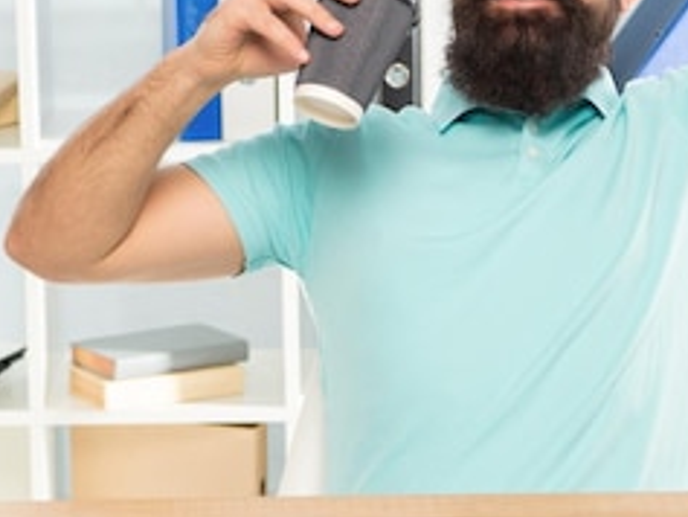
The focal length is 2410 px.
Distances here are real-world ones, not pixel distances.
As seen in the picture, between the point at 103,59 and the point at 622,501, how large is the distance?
7.32ft

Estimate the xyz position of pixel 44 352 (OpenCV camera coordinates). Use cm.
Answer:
(-46, 15, 371)

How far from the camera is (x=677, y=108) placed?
250 cm

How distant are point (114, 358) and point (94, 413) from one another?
3.5 inches

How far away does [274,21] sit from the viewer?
83.7 inches

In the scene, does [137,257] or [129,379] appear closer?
[137,257]

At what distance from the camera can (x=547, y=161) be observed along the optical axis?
2.48 meters

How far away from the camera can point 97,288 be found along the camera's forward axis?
13.3ft

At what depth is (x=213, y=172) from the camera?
2.47 m

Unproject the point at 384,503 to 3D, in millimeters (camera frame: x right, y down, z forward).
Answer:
(32, 196, 1928)

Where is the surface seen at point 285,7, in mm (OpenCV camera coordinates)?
(-51, -221, 2113)

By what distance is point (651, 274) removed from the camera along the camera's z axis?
242 centimetres

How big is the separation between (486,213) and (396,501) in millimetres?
563

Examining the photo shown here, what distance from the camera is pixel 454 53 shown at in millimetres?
2465

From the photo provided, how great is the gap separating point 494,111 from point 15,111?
1.53 m

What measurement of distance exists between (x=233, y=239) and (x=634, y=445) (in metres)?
0.46

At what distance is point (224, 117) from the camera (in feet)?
12.0

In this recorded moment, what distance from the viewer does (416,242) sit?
7.95ft

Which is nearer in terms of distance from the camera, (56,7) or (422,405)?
(422,405)

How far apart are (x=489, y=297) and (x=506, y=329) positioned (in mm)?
37
